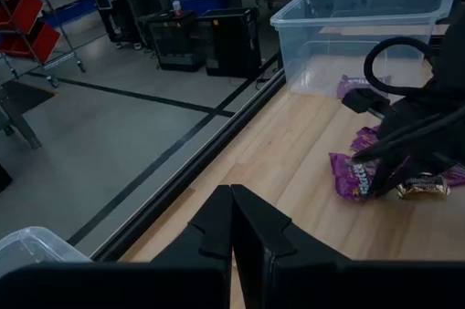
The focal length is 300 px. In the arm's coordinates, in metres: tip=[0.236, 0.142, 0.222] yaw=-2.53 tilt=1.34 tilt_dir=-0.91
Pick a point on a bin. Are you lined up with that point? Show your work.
Bin: pixel (332, 23)
Going straight down, the gripper lands: below the picture
Offset right in the picture ≈ 0.188 m
Offset up in the picture ≈ 0.403 m
Picture right, in the arm's axes = (cos(yaw), sin(yaw)) = (cos(-2.53), sin(-2.53)) = (-0.819, -0.574)
Picture up, in the arm's axes = (-sin(yaw), cos(yaw)) = (0.574, -0.819)
Move = offset right × picture right + offset up × picture up = 0.188 × (-0.819, -0.574) + 0.403 × (0.574, -0.819) = (0.077, -0.438) m
New position = tip + move = (0.236, 0.142) + (0.077, -0.438) = (0.313, -0.296) m
Distance to move = √(0.077² + (-0.438)²) = 0.445 m
Lined up (within 0.02 m)? 0.445 ≥ 0.02, so no
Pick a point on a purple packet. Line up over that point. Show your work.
Purple packet: pixel (354, 175)
Going straight down, the gripper lands: below the picture
Offset right in the picture ≈ 0.154 m
Offset up in the picture ≈ 0.219 m
Picture right, in the arm's axes = (cos(yaw), sin(yaw)) = (cos(-2.53), sin(-2.53)) = (-0.819, -0.574)
Picture up, in the arm's axes = (-sin(yaw), cos(yaw)) = (0.574, -0.819)
Move = offset right × picture right + offset up × picture up = 0.154 × (-0.819, -0.574) + 0.219 × (0.574, -0.819) = (0.000, -0.268) m
New position = tip + move = (0.236, 0.142) + (0.000, -0.268) = (0.236, -0.126) m
Distance to move = √(0.000² + (-0.268)²) = 0.268 m
Lined up before moving (within 0.02 m)? 0.268 ≥ 0.02, so no
